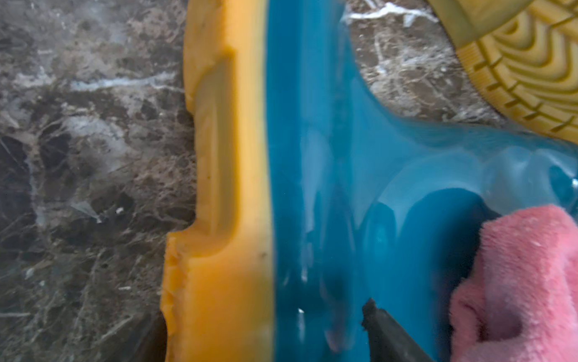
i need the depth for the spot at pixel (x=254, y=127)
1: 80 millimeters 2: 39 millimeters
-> 1
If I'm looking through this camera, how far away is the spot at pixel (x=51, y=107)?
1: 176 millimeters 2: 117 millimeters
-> 2
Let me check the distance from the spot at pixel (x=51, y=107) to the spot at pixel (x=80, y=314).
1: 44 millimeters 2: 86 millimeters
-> 2
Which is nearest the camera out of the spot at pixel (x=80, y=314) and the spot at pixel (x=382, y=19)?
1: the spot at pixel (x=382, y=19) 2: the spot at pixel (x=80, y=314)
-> 2
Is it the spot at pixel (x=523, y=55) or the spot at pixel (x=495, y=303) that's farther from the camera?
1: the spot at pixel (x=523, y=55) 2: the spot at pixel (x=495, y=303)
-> 1
